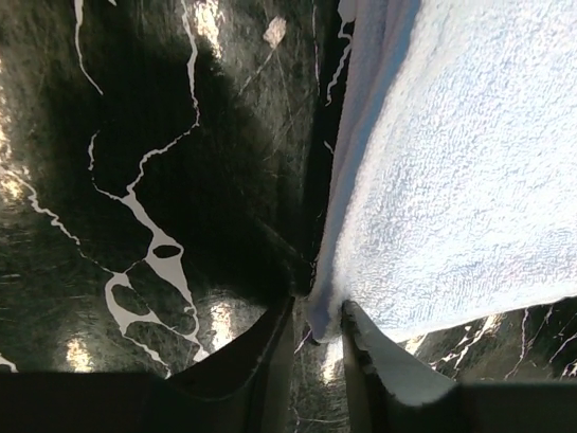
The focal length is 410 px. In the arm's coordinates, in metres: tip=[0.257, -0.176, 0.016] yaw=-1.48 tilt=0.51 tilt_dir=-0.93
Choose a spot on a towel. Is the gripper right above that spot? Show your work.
Towel: pixel (490, 170)
Spot straight below the gripper: (313, 305)
Error right in the image ≈ 0.062 m
Error up in the image ≈ 0.046 m
Image right, in the arm's axes = (cos(yaw), sin(yaw)) = (cos(-1.48), sin(-1.48)) = (0.091, -0.996)
Image up, in the arm's axes = (-sin(yaw), cos(yaw)) = (0.996, 0.091)
Move = error right × image right + error up × image up = 0.062 × (0.091, -0.996) + 0.046 × (0.996, 0.091) = (0.051, -0.058) m
Target = tip + move = (0.257, -0.176) + (0.051, -0.058) = (0.308, -0.234) m
Distance to move = √(0.051² + (-0.058)²) = 0.077 m
Lined up (within 0.02 m)? 0.077 ≥ 0.02, so no
